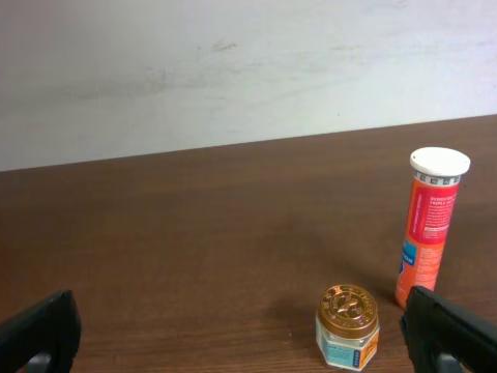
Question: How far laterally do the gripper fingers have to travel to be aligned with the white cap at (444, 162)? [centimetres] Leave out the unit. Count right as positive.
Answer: +13.1

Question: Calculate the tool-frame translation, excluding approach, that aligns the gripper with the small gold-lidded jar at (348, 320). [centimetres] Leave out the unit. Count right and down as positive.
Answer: (+6.8, +10.1)

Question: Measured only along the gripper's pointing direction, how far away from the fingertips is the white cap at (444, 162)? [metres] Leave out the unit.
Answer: 0.134

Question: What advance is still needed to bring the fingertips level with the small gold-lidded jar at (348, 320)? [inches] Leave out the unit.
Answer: 3.4

